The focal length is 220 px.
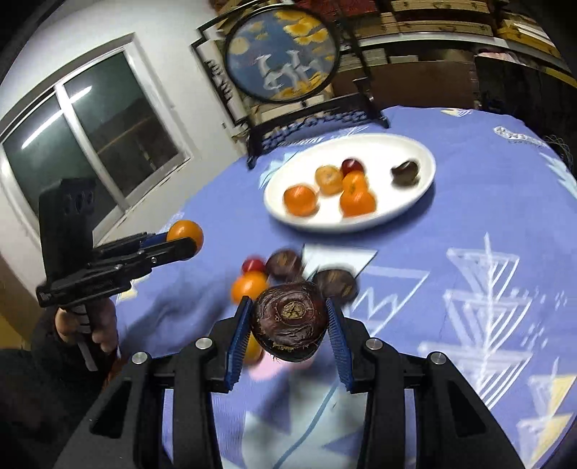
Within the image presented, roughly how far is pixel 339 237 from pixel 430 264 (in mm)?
112

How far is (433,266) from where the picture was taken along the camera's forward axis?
0.179 metres

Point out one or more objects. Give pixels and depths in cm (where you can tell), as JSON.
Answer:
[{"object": "dark purple mangosteen", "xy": [290, 321], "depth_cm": 10.4}, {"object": "white plate", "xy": [422, 180]}, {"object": "window", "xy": [90, 141]}, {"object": "black stand", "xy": [285, 54], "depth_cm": 41.2}]

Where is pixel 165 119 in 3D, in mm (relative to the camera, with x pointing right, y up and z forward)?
(-829, 838, 1129)

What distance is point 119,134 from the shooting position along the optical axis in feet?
3.128

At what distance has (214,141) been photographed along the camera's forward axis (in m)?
1.377

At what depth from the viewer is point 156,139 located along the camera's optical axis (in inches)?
45.30

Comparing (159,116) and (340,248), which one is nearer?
(340,248)

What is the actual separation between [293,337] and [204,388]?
53 mm

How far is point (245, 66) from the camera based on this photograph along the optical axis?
43.6 centimetres

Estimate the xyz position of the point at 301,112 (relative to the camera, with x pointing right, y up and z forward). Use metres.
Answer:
(0.030, 0.361, 0.522)

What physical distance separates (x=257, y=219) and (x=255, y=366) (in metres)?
0.233

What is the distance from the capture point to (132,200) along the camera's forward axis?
1.093m

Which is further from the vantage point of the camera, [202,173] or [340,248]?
[202,173]

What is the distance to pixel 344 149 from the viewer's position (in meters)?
0.385

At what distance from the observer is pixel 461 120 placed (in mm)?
365

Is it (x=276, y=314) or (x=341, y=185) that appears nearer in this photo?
(x=276, y=314)

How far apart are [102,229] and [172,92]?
0.978m
